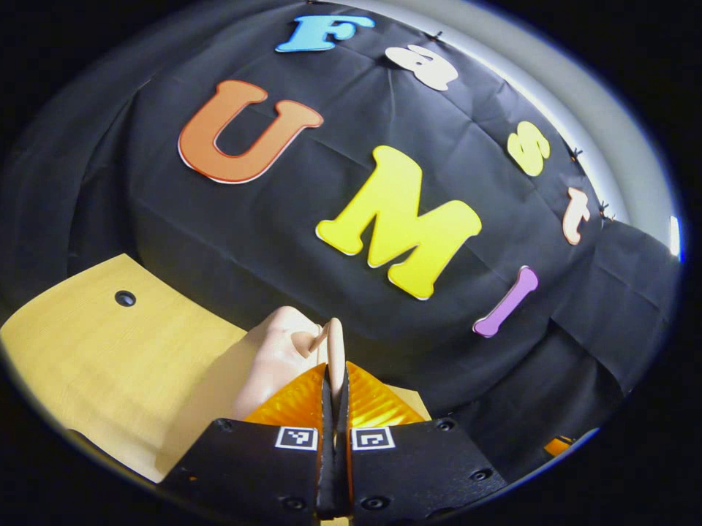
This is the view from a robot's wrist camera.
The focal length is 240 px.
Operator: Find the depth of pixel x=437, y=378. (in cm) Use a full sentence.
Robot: Looking through the camera, pixel x=437, y=378 is about 67.0 centimetres away.
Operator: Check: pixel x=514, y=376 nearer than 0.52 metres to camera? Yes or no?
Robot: no
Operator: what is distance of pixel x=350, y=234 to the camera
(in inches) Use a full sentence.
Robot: The distance between the lens and pixel x=350, y=234 is 18.7 inches.
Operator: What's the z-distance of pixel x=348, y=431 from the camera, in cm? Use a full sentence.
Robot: The estimated depth of pixel x=348, y=431 from the camera is 6.3 centimetres.
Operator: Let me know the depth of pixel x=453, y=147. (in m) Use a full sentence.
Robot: The depth of pixel x=453, y=147 is 0.439 metres.
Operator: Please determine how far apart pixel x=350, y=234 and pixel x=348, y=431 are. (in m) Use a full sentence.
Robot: distance from pixel x=350, y=234 to pixel x=348, y=431 is roughly 0.434 metres
